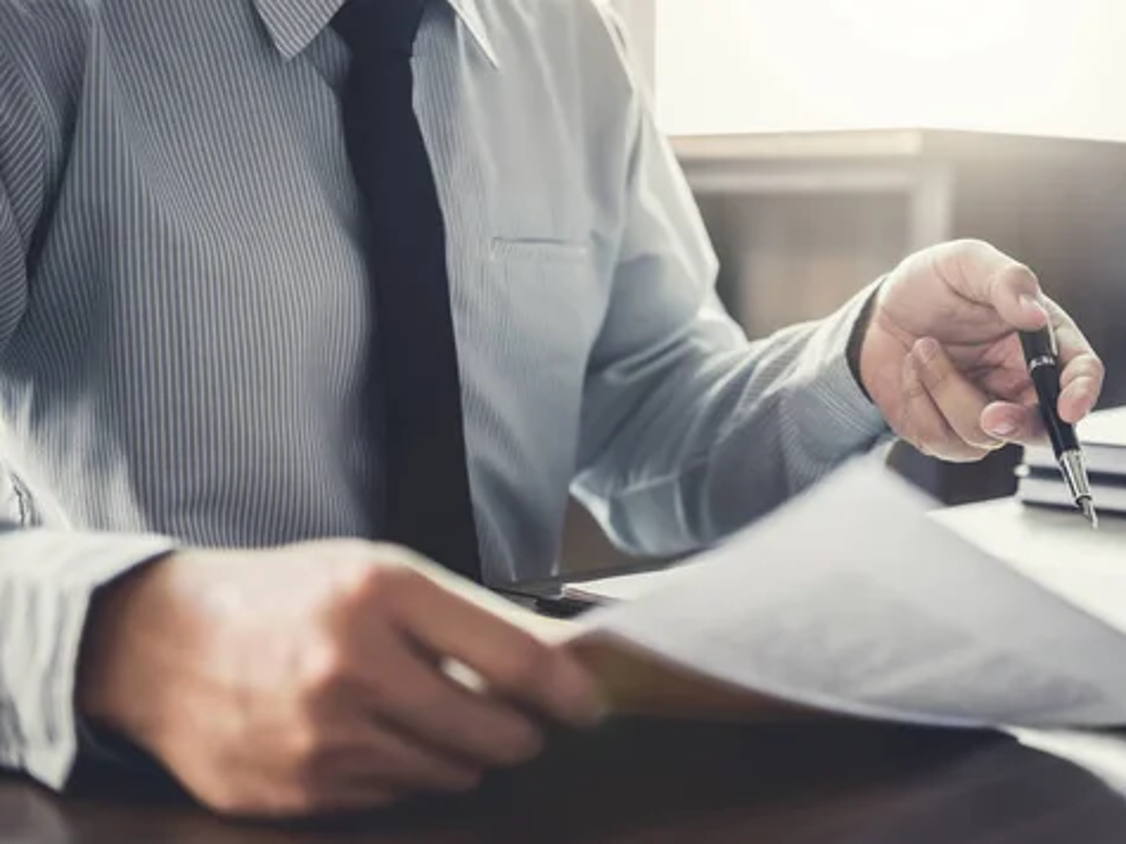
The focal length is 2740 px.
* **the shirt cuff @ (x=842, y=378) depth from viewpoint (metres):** 1.74
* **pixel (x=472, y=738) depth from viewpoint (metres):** 1.12
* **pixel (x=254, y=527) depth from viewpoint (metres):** 1.60
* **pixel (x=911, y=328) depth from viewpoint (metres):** 1.69
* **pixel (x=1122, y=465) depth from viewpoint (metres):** 1.80
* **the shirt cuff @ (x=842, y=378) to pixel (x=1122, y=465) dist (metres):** 0.20
